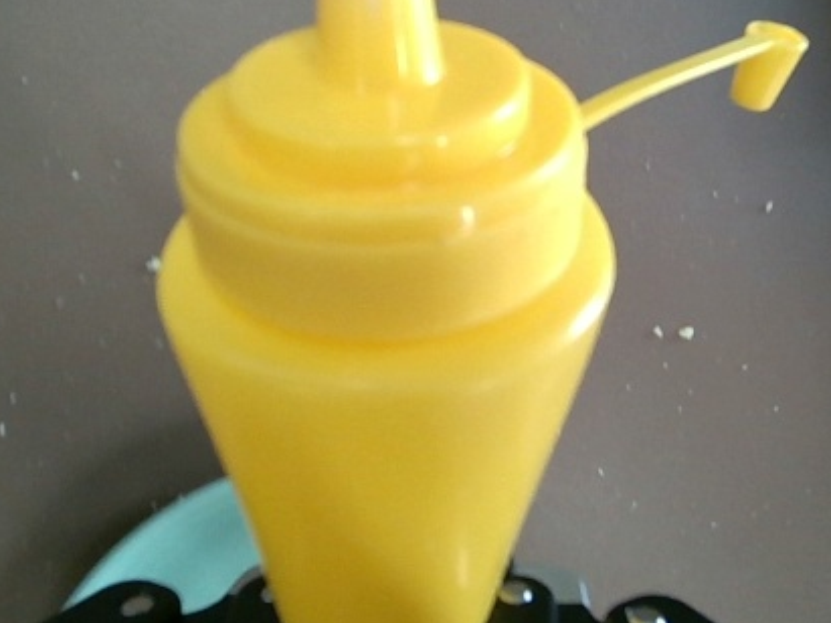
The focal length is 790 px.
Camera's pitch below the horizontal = 67°
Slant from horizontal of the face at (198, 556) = 8°
